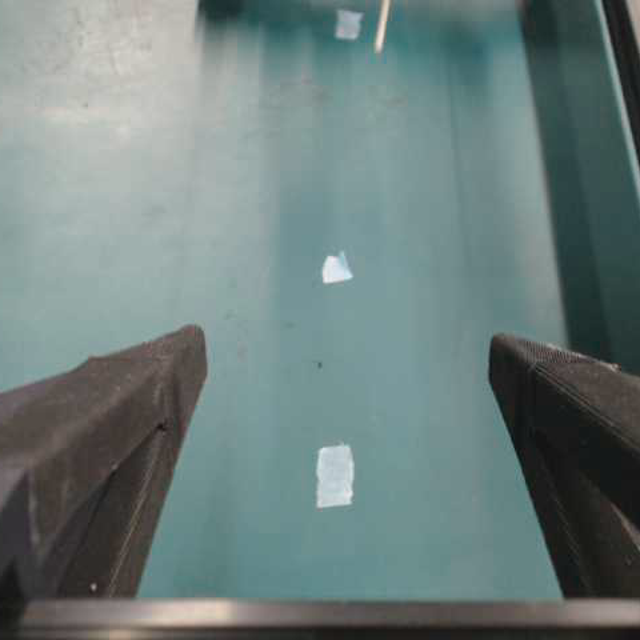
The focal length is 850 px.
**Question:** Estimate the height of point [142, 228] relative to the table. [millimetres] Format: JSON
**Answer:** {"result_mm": 0}

